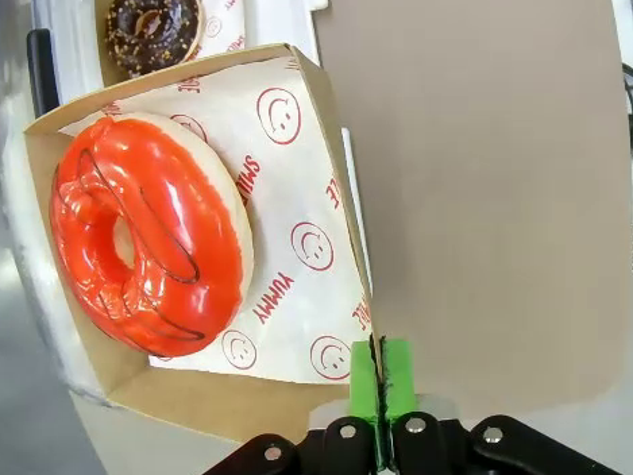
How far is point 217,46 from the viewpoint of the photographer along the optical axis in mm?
390

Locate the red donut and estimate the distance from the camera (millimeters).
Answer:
[150,236], 148 millimeters

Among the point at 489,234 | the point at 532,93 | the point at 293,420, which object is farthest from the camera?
the point at 489,234

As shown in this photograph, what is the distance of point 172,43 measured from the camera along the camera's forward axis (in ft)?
1.247

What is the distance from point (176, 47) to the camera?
38.1cm

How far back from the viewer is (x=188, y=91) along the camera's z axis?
0.158 metres

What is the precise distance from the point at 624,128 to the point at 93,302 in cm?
41.6

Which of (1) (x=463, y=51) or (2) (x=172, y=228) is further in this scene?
(1) (x=463, y=51)

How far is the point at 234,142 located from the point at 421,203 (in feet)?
0.913

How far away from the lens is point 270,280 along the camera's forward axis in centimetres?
17.6

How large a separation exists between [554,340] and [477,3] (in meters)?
0.317

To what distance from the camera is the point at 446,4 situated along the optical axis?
1.185 feet

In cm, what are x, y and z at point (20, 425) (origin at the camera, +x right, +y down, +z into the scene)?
(-143.3, 90.8, 194.1)

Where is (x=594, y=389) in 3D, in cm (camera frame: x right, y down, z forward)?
(28.5, 15.8, 43.1)

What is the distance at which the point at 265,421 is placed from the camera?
0.182 meters

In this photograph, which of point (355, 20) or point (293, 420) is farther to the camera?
point (355, 20)

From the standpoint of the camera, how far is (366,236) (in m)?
0.429

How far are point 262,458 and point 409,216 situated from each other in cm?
33.7
